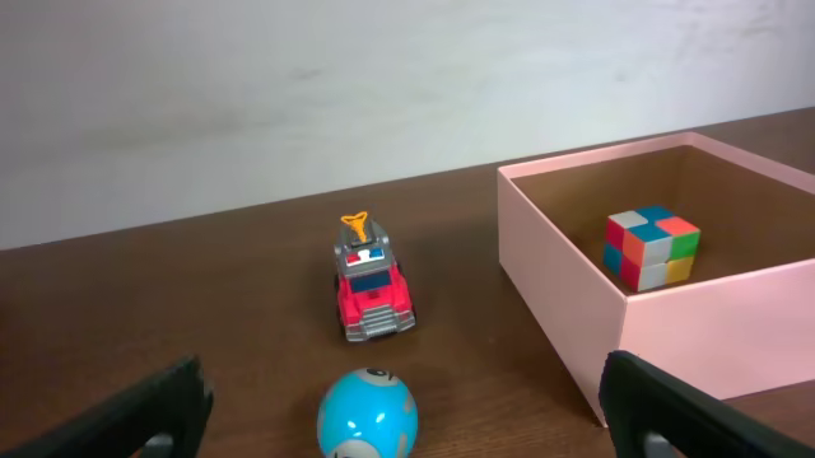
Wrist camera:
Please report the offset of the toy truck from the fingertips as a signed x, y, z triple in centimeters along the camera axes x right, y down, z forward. -2.5, 3.1, 23.1
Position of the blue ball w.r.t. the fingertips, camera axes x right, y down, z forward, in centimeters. -2.0, 6.9, 13.0
